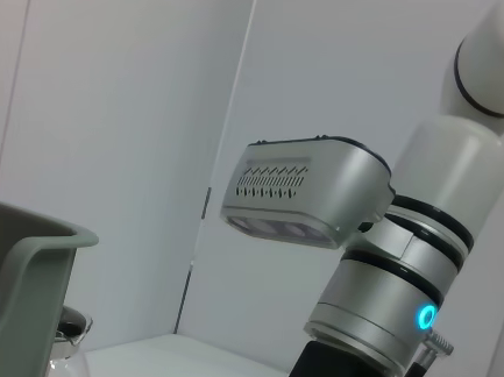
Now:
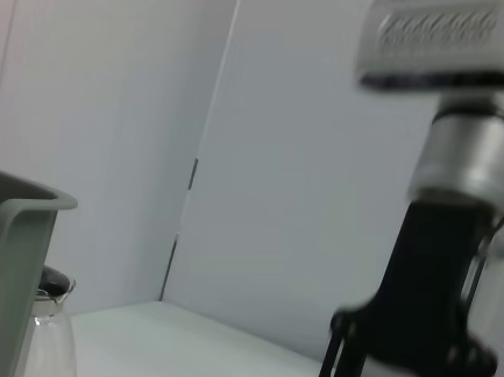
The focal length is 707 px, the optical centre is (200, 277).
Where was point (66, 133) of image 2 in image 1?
[78, 164]
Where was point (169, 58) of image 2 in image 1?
[180, 86]
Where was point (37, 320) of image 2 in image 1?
[53, 363]
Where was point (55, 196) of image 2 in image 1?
[74, 232]
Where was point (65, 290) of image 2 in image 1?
[82, 330]
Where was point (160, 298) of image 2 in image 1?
[174, 330]
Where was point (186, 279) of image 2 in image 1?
[202, 311]
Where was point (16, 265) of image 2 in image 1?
[33, 310]
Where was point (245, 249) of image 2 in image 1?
[261, 278]
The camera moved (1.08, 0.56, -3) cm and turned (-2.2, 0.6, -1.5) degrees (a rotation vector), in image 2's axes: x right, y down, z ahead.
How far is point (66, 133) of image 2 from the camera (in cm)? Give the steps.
Same point in image 1: (78, 164)
Lens distortion: small
Corrected for the turn = (78, 164) rotated by (2.2, -0.6, 1.5) degrees = (73, 132)
Parallax in x = 73 − 66 = 7 px, too small to triangulate
Depth by eye ≈ 72.3 cm
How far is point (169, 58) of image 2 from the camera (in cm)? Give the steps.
Same point in image 1: (180, 86)
Lens distortion: small
Corrected for the turn = (180, 86) rotated by (2.2, -0.6, 1.5) degrees = (178, 56)
Parallax in x = 178 − 169 = 9 px, too small to triangulate
Depth by eye ≈ 84.8 cm
